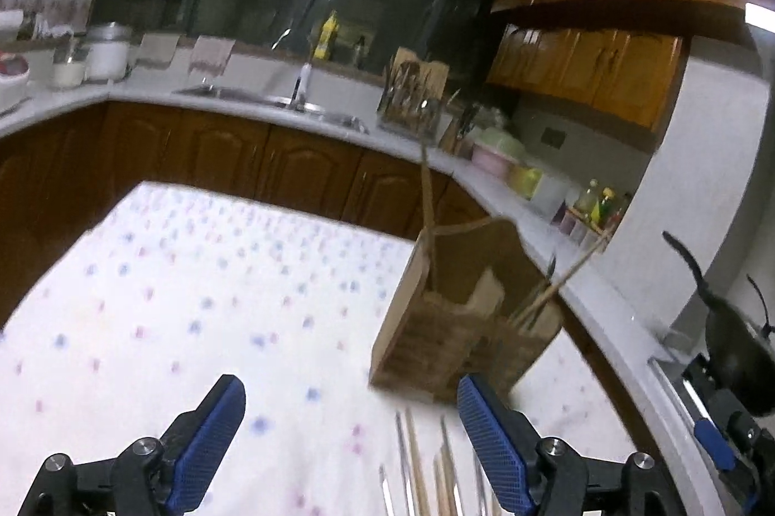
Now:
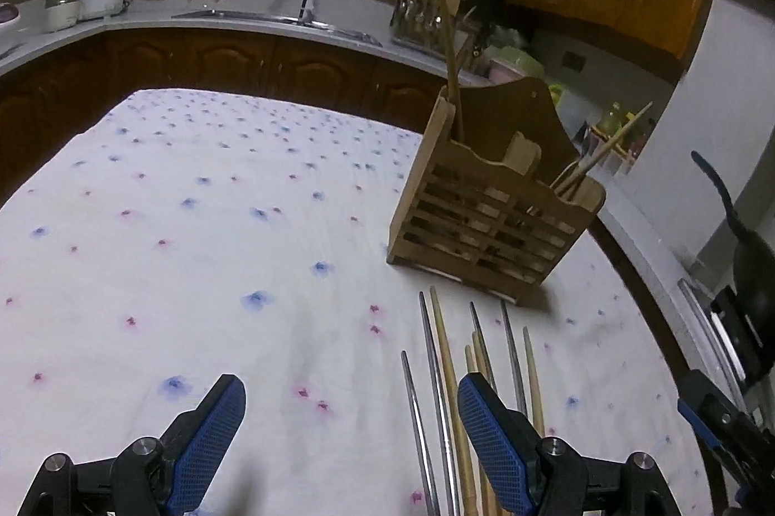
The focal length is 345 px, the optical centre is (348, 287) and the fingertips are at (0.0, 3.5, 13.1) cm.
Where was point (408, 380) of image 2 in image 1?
[384, 489]
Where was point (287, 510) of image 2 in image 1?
out of view
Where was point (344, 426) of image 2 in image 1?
out of view
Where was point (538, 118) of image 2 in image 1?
[506, 252]
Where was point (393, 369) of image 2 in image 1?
[371, 480]
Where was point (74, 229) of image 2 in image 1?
[91, 344]
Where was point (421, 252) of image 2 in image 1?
[398, 376]
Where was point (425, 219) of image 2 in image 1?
[403, 354]
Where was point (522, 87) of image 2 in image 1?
[491, 230]
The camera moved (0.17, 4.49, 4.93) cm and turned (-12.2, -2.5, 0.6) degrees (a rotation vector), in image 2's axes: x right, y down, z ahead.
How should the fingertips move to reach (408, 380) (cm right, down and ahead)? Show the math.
Same point in image 1: (384, 489)
Lens distortion: too large to triangulate
Depth ≈ 21.4 cm
Right of the camera ≈ 3.8 cm
Down from the camera ≈ 6.0 cm
Offset = (right, down, depth) − fingertips = (3.8, 6.0, 21.4) − (0.0, 3.5, 13.1) = (3.8, 2.5, 8.3) cm
If I closed now, would that point be between the fingertips? no
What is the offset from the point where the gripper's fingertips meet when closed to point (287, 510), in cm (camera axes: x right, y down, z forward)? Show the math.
Same point in image 1: out of view, so can't triangulate
Depth ≈ 14.2 cm
Right of the camera ≈ -3.0 cm
Down from the camera ≈ 11.0 cm
Offset = (right, down, depth) − fingertips = (-3.0, 11.0, 14.2) − (0.0, 3.5, 13.1) = (-3.0, 7.5, 1.1) cm
If I closed now, would that point be between the fingertips? no
